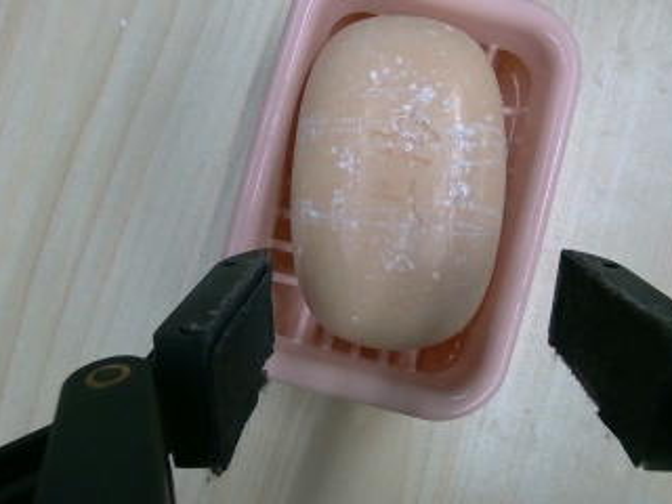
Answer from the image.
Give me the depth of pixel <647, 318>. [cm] about 6.7 centimetres
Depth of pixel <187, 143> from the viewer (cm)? about 16.1 centimetres
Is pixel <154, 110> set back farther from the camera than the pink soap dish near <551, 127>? yep
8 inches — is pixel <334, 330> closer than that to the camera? yep
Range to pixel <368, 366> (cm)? about 13.1 centimetres
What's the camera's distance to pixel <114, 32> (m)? about 0.163 metres
